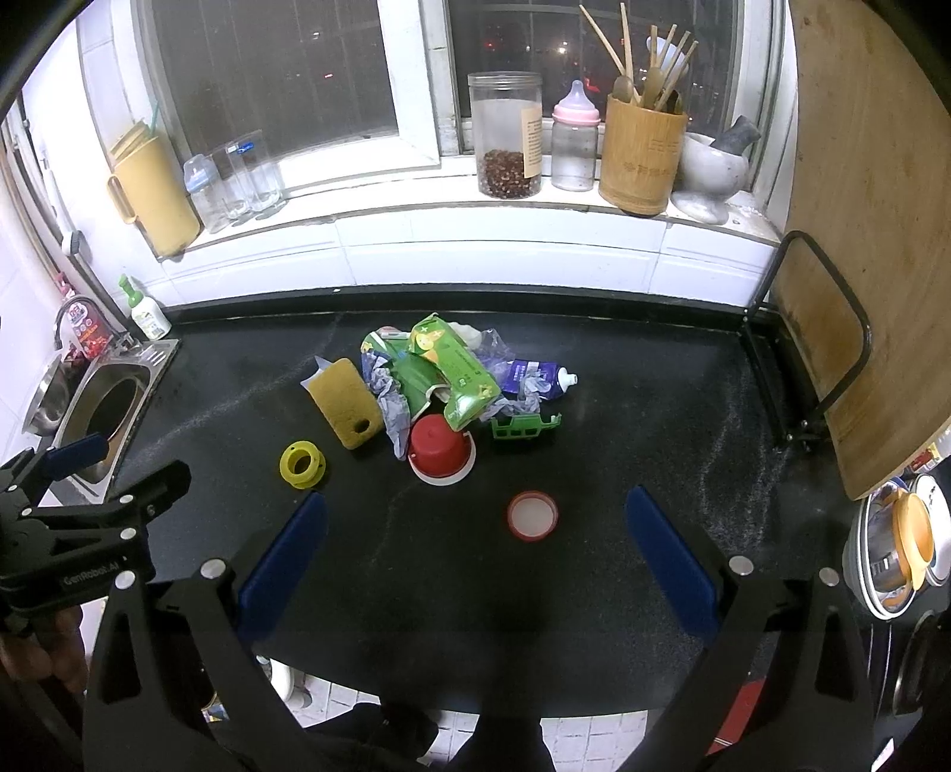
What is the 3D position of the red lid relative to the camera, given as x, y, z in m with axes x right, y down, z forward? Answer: (0.056, 0.129, 0.354)
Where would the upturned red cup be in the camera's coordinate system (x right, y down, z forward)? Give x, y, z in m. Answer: (-0.037, 0.065, 0.365)
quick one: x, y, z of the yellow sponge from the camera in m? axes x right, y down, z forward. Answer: (-0.150, 0.018, 0.408)
